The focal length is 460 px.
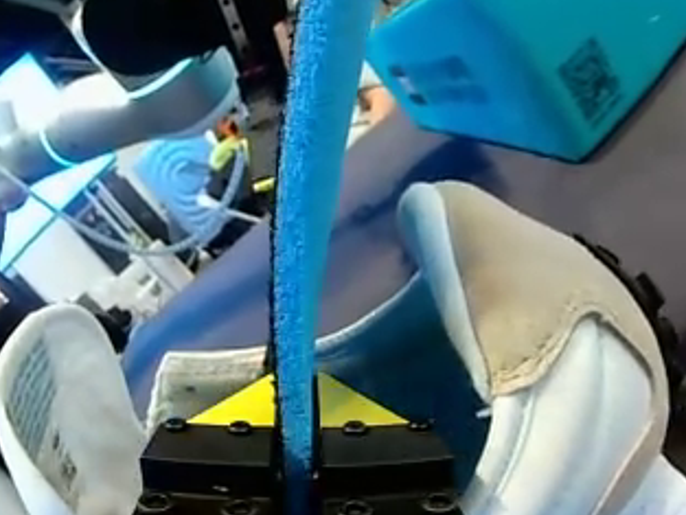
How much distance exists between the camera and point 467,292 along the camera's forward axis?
9.8cm

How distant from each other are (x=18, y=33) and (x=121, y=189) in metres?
4.01

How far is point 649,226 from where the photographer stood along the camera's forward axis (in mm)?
190

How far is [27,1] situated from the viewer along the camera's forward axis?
4.67 metres

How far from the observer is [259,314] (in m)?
0.48

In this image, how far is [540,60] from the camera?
24.4 centimetres

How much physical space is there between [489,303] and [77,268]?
4616 millimetres

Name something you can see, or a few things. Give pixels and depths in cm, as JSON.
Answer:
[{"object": "shoe", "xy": [533, 325], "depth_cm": 9.1}, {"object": "insole", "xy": [338, 88], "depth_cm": 6.1}]

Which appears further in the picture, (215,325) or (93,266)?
(93,266)

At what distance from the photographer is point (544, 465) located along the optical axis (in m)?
0.08

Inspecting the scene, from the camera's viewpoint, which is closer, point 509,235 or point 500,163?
point 509,235

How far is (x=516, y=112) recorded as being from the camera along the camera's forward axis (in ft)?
0.99

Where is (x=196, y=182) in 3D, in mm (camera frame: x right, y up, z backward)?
(-976, 489, -2937)

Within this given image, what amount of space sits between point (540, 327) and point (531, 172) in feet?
0.84

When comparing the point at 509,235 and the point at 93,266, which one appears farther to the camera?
the point at 93,266

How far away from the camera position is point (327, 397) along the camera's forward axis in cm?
10.2

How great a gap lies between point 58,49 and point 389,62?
8.08 metres

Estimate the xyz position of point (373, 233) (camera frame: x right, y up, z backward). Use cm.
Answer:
(2.9, 2.3, -43.9)
